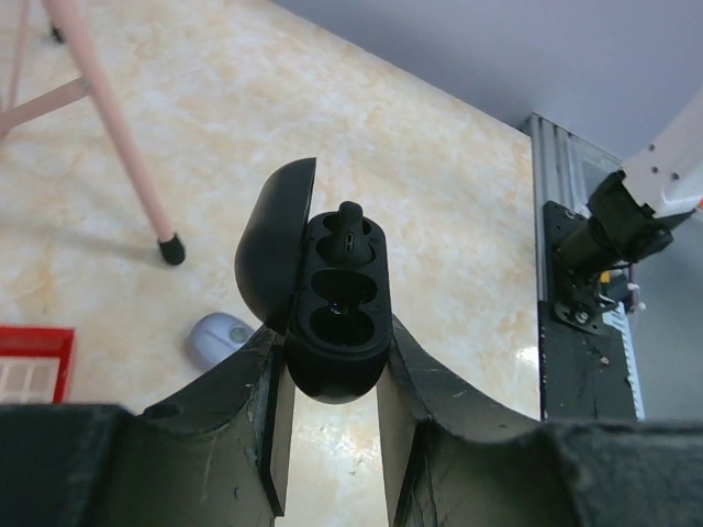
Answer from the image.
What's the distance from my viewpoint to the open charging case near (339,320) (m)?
From where the picture was taken, the open charging case near (339,320) is about 0.108 m away.
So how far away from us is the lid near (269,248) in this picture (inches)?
The estimated depth of the lid near (269,248) from the camera is 4.0 in.
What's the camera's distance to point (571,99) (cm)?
Measured from the camera, point (571,99) is 77.8 cm away.
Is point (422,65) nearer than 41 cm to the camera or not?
no
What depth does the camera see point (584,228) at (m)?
The depth of point (584,228) is 0.568 m.
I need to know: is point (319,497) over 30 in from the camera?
no
